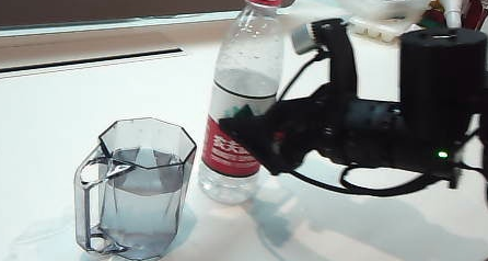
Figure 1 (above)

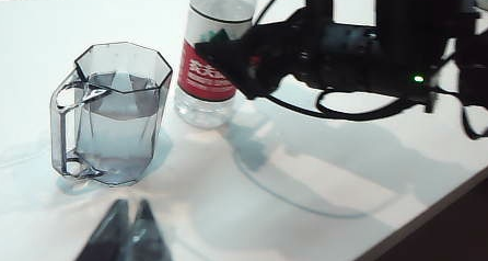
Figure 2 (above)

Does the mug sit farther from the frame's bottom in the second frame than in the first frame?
yes
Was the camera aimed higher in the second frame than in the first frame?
no
